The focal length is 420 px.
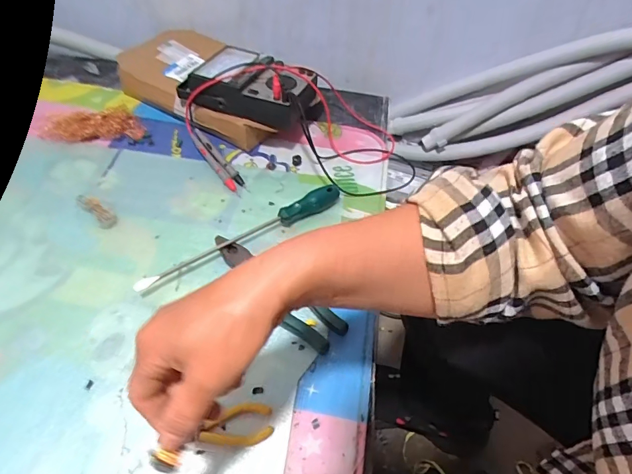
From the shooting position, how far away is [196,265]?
52.5 cm

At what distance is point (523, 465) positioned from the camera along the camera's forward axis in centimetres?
67.4

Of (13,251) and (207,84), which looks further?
(207,84)

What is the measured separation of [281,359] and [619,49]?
0.718 m

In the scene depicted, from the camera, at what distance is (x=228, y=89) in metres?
0.607

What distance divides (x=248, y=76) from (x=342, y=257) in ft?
1.383

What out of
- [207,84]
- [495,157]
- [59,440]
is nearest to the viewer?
[59,440]

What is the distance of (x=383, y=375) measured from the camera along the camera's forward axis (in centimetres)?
71.0

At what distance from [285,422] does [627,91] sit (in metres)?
0.767

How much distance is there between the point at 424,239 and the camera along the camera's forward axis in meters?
0.279

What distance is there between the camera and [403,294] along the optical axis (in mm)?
288

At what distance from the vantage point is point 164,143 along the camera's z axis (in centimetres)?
66.5

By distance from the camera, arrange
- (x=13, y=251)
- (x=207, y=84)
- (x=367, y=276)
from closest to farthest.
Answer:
(x=367, y=276)
(x=13, y=251)
(x=207, y=84)

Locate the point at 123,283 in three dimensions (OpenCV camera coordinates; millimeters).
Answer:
(-231, 55, 509)

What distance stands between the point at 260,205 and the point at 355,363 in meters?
0.257

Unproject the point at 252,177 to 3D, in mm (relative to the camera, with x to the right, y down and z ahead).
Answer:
(-94, -88, 629)

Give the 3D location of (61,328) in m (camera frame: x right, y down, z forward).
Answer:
(-0.282, 0.101, 0.471)

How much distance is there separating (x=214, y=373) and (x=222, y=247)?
0.304 metres

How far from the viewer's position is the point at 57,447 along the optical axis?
398 millimetres

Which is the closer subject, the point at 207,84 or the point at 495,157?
the point at 207,84

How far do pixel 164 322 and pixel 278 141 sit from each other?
470 mm

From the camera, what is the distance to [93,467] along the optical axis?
0.390m
